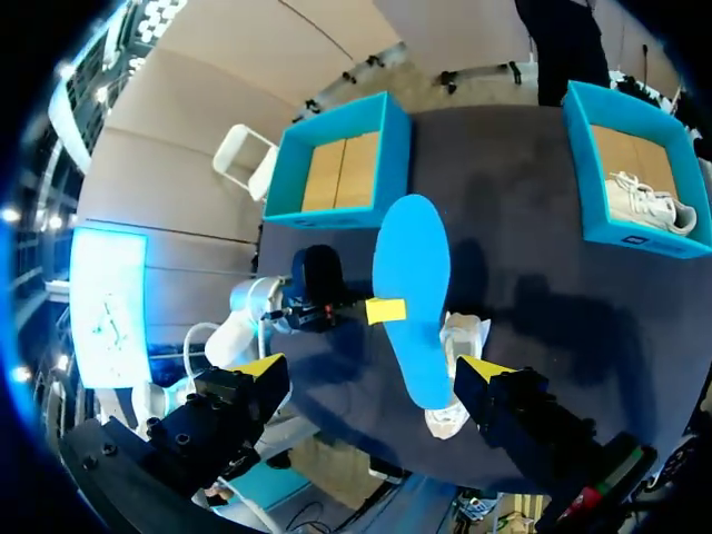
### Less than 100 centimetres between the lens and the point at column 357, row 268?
Yep.

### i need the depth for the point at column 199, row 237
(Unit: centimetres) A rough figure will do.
147

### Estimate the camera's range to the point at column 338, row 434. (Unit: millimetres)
599

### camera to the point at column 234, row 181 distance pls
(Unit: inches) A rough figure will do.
64

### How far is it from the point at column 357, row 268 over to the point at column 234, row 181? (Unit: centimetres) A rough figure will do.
171

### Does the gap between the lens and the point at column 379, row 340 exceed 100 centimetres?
Nope.

